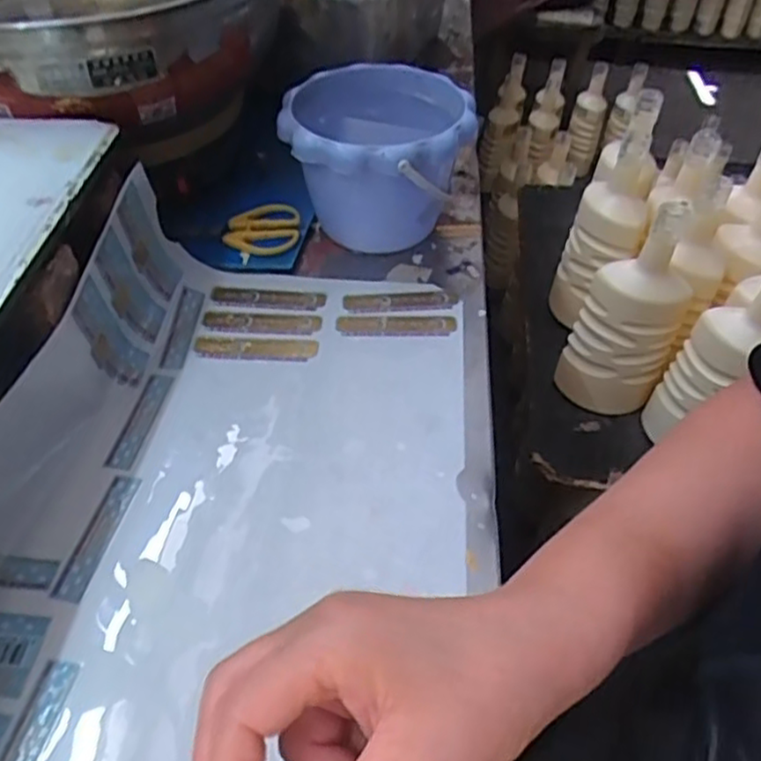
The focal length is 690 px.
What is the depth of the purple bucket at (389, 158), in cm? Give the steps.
Opposite edges: (276, 134), (477, 134)
Real span ~ 17.1 cm
Span in pixels = 477 - 276 = 201 px
Depth = focal length * real span / span in pixels = 690 * 17.1 / 201 = 58.7 cm
